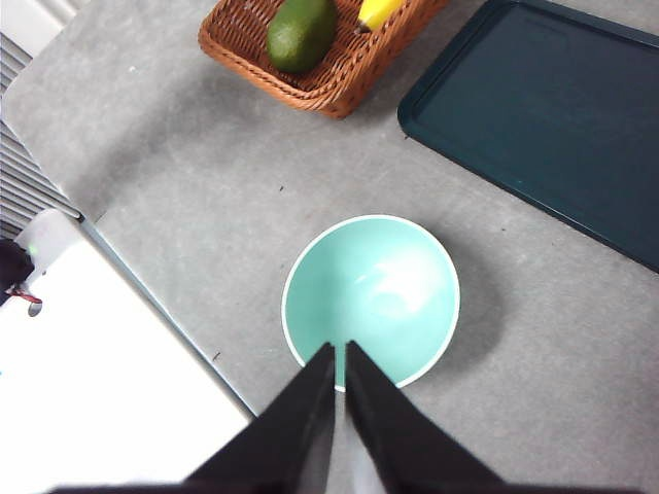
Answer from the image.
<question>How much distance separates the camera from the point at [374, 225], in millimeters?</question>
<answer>326 millimeters</answer>
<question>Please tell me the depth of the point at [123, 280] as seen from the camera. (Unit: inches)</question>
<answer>17.8 inches</answer>
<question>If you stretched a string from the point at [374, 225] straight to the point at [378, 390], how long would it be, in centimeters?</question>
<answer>23.7 centimeters</answer>
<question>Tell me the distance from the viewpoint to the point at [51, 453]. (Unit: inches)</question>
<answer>15.9 inches</answer>
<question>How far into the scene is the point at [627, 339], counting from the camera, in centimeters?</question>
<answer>29.1 centimeters</answer>
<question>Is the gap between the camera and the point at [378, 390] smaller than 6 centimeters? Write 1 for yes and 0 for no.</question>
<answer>0</answer>
